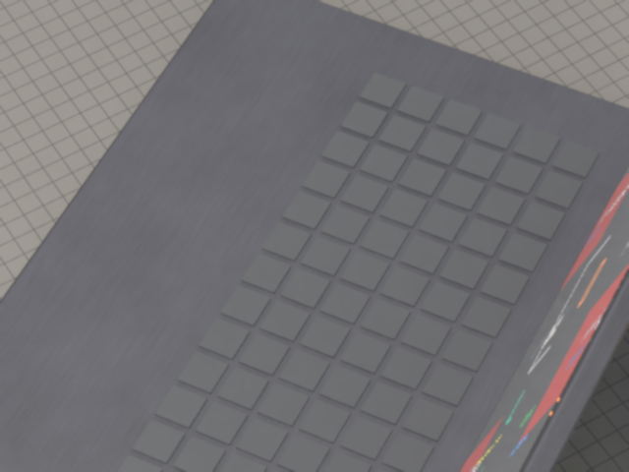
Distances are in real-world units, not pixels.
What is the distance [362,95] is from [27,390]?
0.691 feet

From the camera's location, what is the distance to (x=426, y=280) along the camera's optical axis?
3.551 feet

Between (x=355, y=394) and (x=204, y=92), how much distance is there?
0.181 m

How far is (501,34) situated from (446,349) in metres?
0.190

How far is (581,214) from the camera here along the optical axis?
3.614 ft

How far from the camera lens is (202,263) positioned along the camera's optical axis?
109.4 centimetres

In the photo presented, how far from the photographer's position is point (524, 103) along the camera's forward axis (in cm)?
114.1

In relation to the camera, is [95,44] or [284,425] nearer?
[284,425]

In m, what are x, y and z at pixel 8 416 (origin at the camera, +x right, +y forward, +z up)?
(-0.127, 1.050, -0.075)

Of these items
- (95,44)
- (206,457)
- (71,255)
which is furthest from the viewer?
(95,44)

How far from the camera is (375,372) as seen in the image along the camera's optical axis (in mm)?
1056

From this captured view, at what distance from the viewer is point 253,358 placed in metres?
1.062

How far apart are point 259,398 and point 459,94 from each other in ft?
0.607

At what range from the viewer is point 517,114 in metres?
1.138

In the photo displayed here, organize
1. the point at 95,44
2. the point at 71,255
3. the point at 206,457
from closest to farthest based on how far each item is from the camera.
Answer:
the point at 206,457
the point at 71,255
the point at 95,44

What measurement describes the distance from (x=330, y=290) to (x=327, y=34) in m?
0.147

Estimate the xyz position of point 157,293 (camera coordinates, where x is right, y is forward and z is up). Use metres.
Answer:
(-0.067, 1.086, -0.025)

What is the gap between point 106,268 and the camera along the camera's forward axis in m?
1.095

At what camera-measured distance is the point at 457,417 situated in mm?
1040

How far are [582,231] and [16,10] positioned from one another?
11.80 inches

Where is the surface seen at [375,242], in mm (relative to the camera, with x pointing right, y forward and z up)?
(27, 1096, -3)

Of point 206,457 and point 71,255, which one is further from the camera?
point 71,255

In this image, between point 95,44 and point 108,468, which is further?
point 95,44
